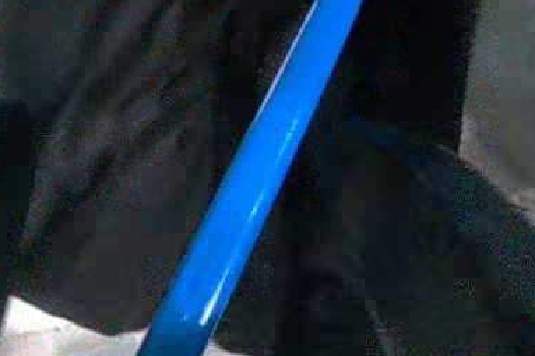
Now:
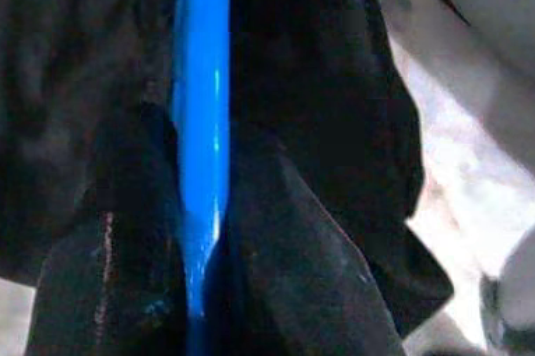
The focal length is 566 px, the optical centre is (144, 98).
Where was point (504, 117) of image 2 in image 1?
hidden
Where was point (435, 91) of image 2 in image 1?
hidden
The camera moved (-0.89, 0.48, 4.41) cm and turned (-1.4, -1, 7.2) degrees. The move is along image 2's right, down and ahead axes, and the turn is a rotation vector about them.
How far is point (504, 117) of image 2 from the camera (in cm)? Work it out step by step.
Match in image 1: hidden, so can't triangulate
Depth ≈ 93.0 cm
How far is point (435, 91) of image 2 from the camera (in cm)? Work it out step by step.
Match in image 1: hidden, so can't triangulate
Depth ≈ 98.0 cm
